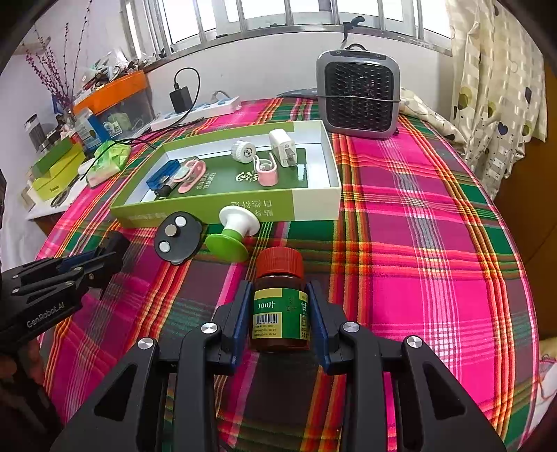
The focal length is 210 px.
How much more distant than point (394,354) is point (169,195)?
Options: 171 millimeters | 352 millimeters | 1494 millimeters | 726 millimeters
171 millimeters
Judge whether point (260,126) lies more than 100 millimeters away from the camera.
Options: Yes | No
Yes
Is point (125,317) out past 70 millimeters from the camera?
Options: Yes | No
Yes
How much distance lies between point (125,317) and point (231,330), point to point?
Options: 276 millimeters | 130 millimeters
130 millimeters
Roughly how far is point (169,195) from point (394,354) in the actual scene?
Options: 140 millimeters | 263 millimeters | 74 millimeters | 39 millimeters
263 millimeters
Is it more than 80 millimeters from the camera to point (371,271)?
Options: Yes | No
Yes
